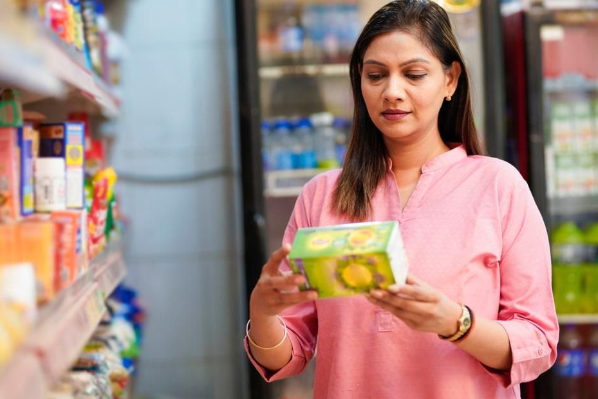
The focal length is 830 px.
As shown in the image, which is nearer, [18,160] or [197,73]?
[18,160]

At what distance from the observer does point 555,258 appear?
3.74 meters

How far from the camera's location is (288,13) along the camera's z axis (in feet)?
12.9

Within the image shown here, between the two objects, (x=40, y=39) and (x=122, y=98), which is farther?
(x=122, y=98)

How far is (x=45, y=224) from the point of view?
141 cm

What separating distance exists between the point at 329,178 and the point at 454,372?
523 millimetres

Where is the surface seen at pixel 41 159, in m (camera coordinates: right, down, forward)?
(-0.57, -0.09, 1.82)

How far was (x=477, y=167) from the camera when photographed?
1.84 m

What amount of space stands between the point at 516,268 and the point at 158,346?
2.63 m

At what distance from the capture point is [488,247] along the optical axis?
172 centimetres

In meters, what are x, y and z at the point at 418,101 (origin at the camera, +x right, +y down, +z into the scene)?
(0.25, -0.21, 1.74)

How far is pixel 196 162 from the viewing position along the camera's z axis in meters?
4.00

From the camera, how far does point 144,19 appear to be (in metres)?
3.97

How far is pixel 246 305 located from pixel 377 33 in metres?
2.05

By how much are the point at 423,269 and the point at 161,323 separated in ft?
8.22

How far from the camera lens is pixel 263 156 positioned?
147 inches

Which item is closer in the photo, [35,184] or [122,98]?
[35,184]

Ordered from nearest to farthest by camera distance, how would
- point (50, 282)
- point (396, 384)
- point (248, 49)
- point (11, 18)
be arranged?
1. point (11, 18)
2. point (50, 282)
3. point (396, 384)
4. point (248, 49)

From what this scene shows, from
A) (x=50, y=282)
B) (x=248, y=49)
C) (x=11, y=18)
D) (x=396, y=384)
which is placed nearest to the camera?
(x=11, y=18)

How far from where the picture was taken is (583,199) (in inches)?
152

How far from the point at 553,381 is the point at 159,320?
183cm

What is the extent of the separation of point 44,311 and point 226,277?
104 inches

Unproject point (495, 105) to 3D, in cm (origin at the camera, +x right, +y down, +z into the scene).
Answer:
(84, -40, 354)
